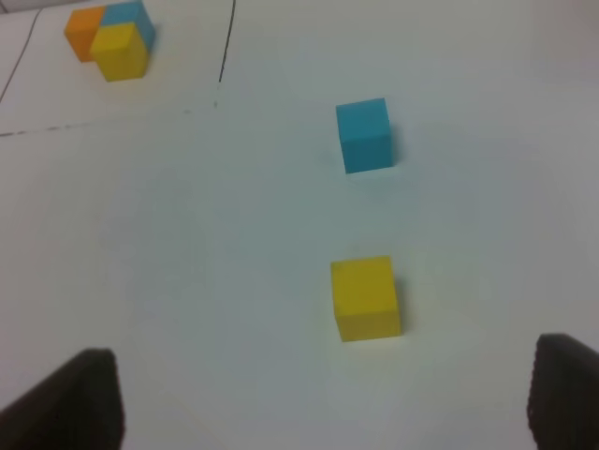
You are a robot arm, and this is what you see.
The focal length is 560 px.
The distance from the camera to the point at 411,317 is 367 millimeters.
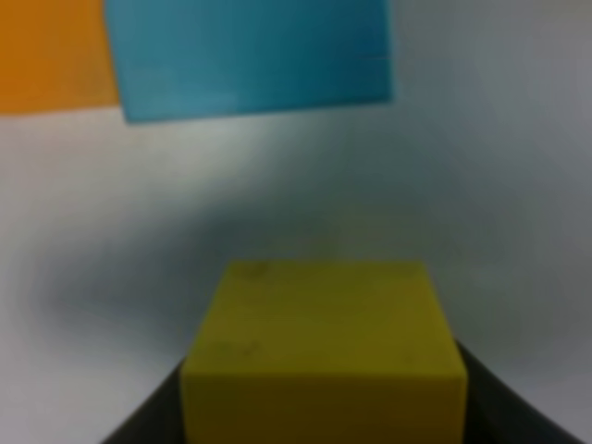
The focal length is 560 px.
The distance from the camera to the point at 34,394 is 123 millimeters.
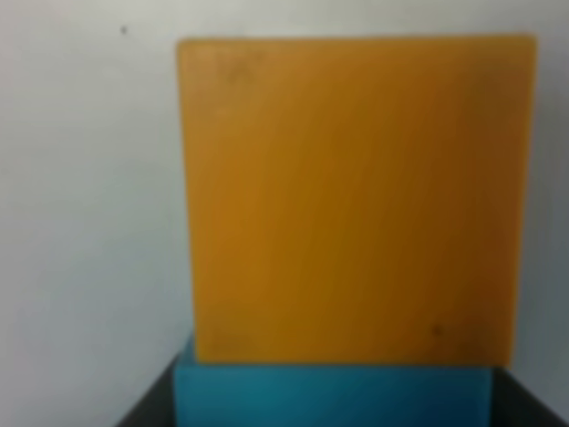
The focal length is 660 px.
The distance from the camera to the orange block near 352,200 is 82 millimeters.
